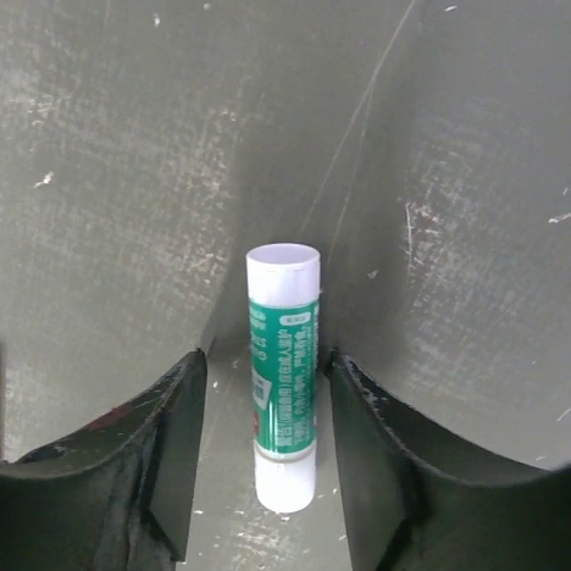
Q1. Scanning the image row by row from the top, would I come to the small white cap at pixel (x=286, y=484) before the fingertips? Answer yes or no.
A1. No

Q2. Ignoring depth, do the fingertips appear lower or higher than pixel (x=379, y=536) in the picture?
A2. Higher

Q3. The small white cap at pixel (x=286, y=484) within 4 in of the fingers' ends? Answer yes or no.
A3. Yes

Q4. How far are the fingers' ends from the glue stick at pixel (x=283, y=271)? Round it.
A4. 4 cm

